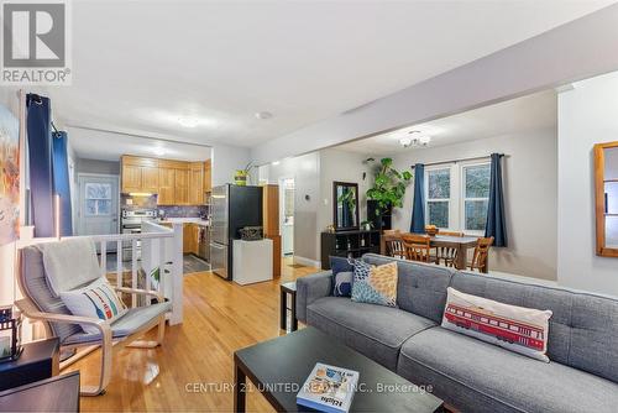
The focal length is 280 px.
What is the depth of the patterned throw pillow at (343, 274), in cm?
266.0
